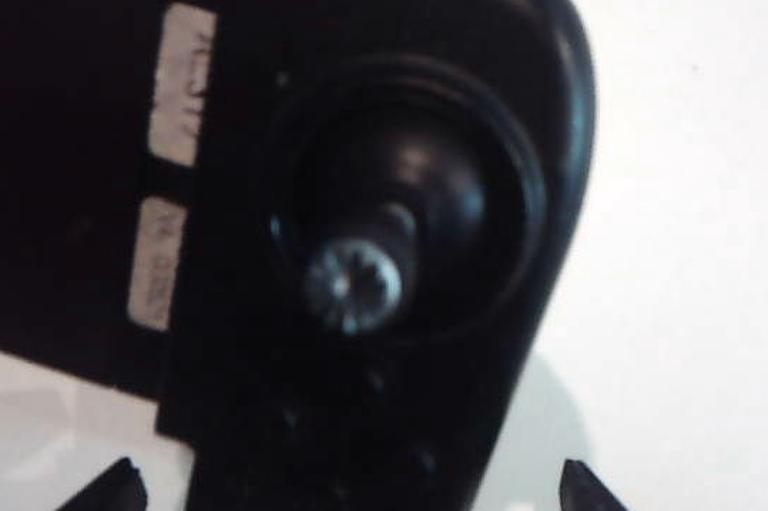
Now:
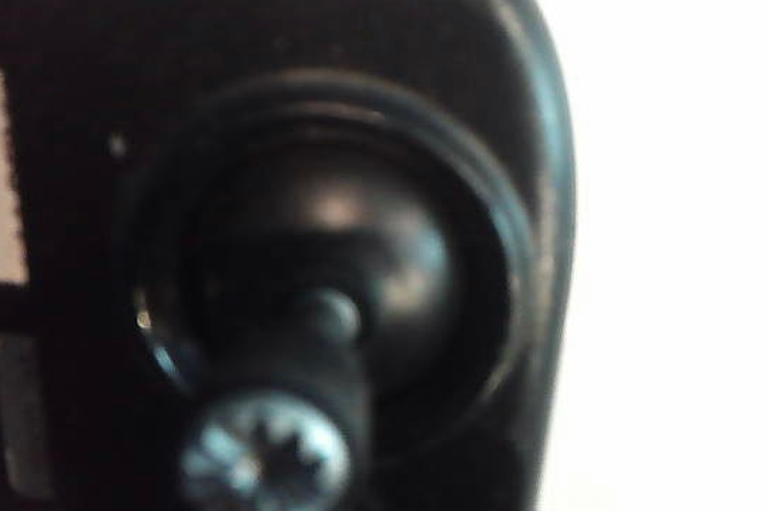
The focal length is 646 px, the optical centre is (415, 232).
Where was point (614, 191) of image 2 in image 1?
[623, 205]
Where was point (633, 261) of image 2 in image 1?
[625, 264]
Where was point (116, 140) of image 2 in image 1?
[282, 77]
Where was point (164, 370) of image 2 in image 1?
[273, 234]
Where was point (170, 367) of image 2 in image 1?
[277, 233]
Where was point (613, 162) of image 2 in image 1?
[627, 183]
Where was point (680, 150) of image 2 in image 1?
[681, 185]
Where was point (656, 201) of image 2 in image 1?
[653, 221]
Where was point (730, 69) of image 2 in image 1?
[734, 132]
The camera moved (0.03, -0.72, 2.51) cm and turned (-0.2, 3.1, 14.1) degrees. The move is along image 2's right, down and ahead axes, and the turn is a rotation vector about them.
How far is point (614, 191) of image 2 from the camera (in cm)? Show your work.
In image 1: (623, 205)
Lens distortion: small
Without the rotation = (623, 205) rotated by (0.2, -3.1, -14.1) degrees = (573, 158)
Shift in x = 573 − 614 = -41 px
Pixels from centre = 573 − 415 = 158 px
Depth = (focal length × move right − pixels from centre × move ahead) ÷ shift = (646 × 0.03 − 158 × 2.51) ÷ (-41) = (19.38 − 396.58) ÷ (-41) = -377.2 ÷ (-41) = 9.2 cm
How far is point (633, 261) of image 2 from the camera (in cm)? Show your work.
In image 1: (625, 264)
Lens distortion: small
Without the rotation = (625, 264) rotated by (0.2, -3.1, -14.1) degrees = (588, 214)
Shift in y = 214 − 261 = -47 px
Pixels from centre = 214 − 232 = -18 px
Depth = (focal length × move down − pixels from centre × move ahead) ÷ shift = (646 × (-0.72) − (-18) × 2.51) ÷ (-47) = (-465.12 − (-45.18)) ÷ (-47) = -419.94 ÷ (-47) = 8.9 cm
